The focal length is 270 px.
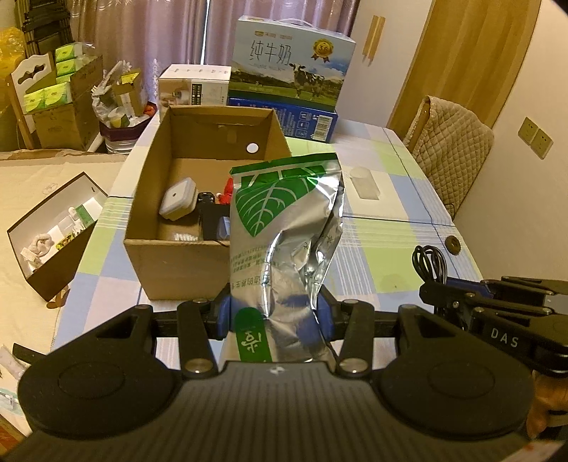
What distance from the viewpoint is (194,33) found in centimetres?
115.1

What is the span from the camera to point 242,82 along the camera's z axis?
0.55 m

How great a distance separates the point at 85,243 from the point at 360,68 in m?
1.31

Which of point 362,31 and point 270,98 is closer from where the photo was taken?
point 270,98

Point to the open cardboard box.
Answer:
(177, 263)

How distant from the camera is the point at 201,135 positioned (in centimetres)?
49.6

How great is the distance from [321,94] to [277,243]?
1.855 ft

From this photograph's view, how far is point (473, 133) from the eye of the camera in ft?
2.58

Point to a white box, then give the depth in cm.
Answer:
(194,85), 54.3 cm

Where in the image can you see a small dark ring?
(453, 243)

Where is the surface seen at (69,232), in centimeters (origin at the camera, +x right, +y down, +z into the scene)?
(-63.7, 1.9, 62.2)

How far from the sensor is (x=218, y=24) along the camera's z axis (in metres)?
1.14

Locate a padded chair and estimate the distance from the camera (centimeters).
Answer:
(454,142), 81.5 centimeters

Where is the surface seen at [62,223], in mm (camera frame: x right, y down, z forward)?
(-684, -9, 633)

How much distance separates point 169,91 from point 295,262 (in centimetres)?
59.9

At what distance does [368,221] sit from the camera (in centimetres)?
51.6

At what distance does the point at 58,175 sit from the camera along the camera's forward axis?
757 mm

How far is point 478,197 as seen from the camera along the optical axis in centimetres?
92.6

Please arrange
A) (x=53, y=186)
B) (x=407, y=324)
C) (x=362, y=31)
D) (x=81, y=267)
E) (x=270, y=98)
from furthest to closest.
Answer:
(x=362, y=31) → (x=53, y=186) → (x=270, y=98) → (x=81, y=267) → (x=407, y=324)

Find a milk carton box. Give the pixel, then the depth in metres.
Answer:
[291,74], 0.541 metres

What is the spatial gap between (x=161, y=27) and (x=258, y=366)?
5.489 ft

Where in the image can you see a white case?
[177,199]

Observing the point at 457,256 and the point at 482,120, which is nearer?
the point at 457,256
